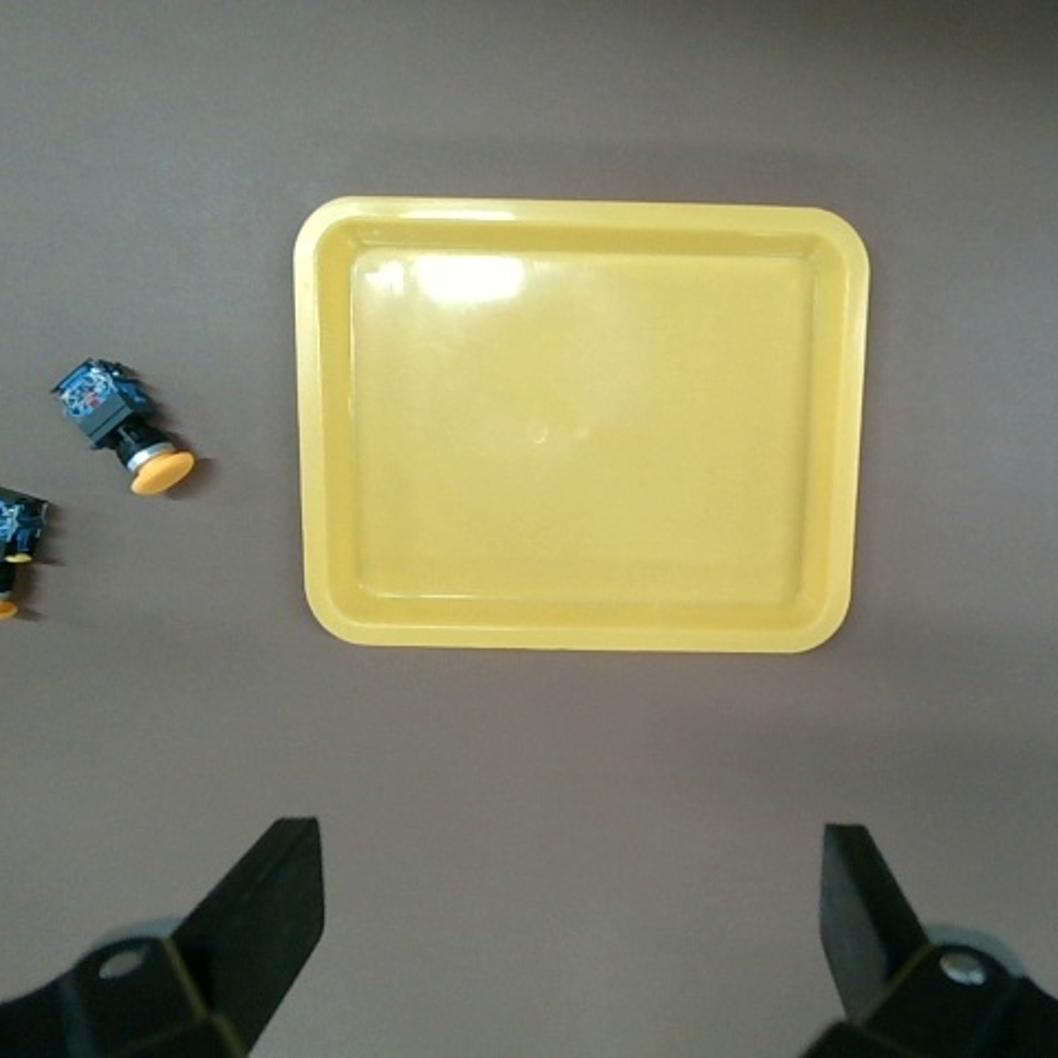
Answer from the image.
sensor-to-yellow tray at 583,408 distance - 53.2cm
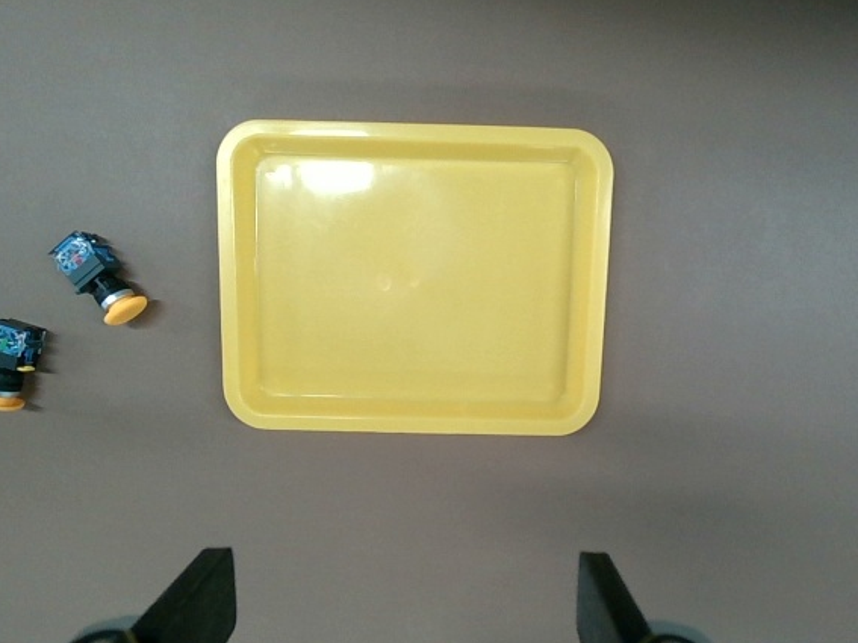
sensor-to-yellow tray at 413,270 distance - 53.0cm
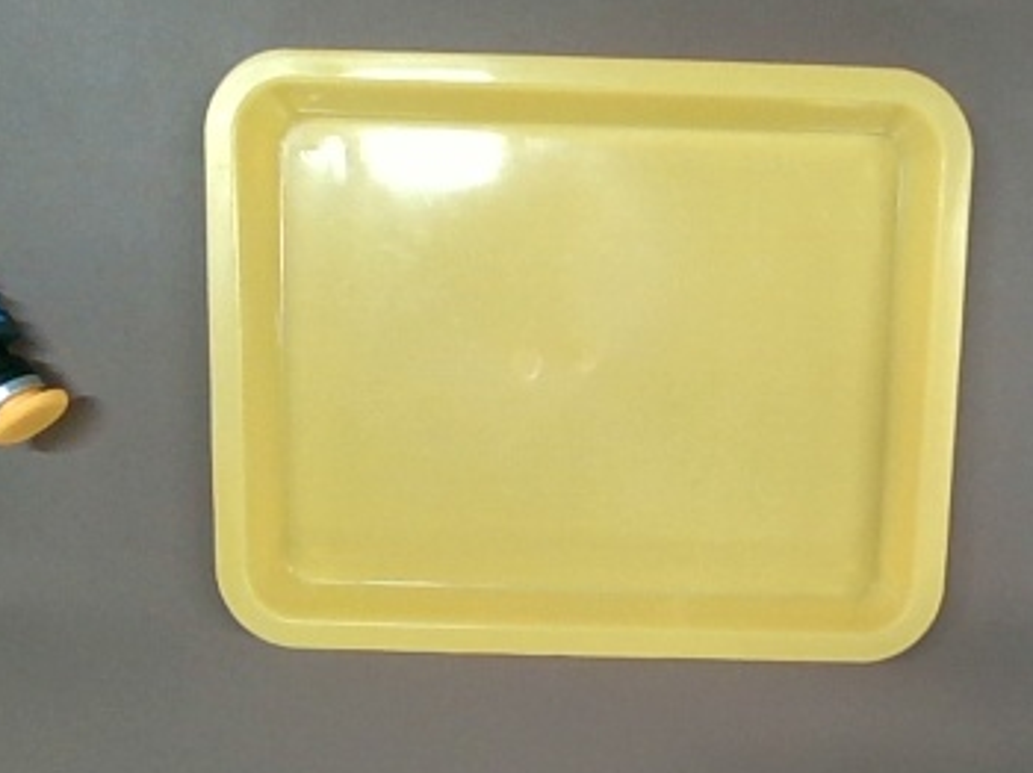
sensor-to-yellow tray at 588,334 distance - 53.4cm
